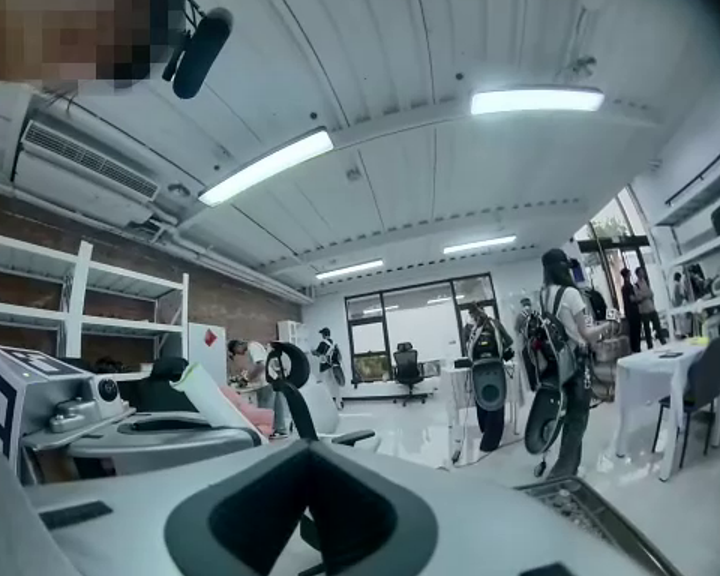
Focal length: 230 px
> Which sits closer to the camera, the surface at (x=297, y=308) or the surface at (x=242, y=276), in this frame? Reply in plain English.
From the camera's viewpoint, the closer of the surface at (x=297, y=308) and the surface at (x=242, y=276) is the surface at (x=242, y=276).
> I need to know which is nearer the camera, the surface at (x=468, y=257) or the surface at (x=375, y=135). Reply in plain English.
Between the surface at (x=468, y=257) and the surface at (x=375, y=135), the lens is nearest to the surface at (x=375, y=135).
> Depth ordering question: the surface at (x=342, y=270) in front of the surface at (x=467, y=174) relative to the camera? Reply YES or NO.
NO.
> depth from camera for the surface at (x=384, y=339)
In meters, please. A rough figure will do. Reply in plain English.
Along the camera's viewing axis, the surface at (x=384, y=339) is 3.9 meters out.
